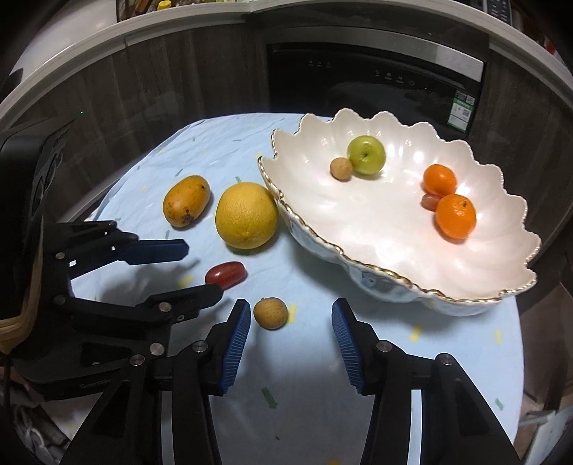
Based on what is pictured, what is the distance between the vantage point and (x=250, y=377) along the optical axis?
12.5 centimetres

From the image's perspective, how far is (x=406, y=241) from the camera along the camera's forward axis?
184mm

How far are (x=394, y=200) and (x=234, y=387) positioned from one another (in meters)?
0.23

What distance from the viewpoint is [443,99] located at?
11.56 inches

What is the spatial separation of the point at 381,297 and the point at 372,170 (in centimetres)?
16.7

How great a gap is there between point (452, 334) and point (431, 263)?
66 millimetres

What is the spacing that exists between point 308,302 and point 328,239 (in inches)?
2.08

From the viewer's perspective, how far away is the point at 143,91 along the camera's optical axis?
1.146 feet

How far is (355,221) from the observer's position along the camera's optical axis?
201 mm

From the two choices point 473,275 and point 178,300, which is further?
point 473,275

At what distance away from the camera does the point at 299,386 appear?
4.77 inches

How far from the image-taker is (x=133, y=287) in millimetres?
168

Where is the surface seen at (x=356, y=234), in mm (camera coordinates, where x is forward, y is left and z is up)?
(189, -59, 10)

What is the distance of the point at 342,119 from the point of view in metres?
0.25

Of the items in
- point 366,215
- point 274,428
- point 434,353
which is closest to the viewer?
point 274,428

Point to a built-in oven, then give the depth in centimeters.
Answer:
(375, 79), 36.8 centimeters

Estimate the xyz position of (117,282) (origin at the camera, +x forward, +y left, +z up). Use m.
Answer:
(0.169, 0.173, -0.036)

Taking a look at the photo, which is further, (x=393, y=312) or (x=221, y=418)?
(x=393, y=312)

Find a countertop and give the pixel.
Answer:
[90, 39]
